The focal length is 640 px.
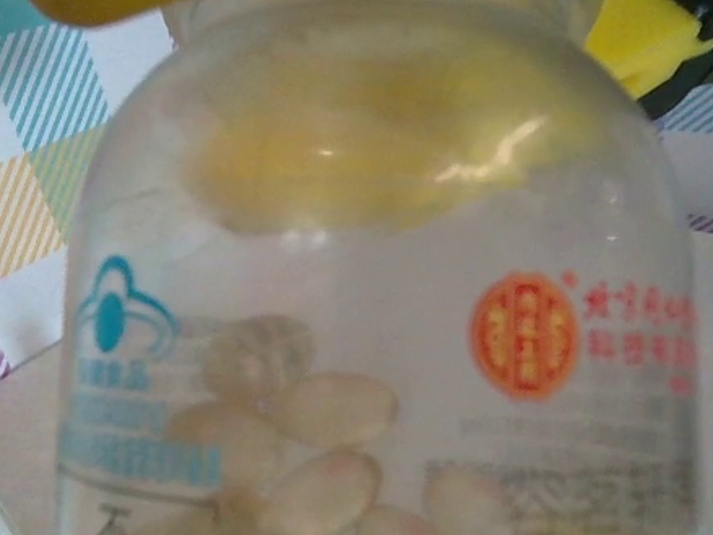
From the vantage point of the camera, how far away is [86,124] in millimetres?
576

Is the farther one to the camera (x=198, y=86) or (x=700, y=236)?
(x=700, y=236)

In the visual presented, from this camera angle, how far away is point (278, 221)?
0.183ft

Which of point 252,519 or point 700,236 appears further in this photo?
point 700,236

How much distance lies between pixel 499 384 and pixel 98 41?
0.610 m

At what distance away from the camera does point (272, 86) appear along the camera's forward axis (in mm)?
63

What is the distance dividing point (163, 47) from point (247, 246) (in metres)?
0.632

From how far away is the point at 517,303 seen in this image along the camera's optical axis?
2.04 inches

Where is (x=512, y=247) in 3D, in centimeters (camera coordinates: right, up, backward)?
(1.3, 0.2, -5.3)

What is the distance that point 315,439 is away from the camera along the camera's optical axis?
49 mm

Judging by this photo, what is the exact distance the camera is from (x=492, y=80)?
61mm

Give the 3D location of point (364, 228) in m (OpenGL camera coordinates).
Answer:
(0.001, 0.003, -0.054)

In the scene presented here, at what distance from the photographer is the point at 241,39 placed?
0.068 m

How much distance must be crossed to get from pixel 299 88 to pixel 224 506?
0.038 m

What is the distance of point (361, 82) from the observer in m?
0.062

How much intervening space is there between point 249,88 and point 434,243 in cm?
2.5
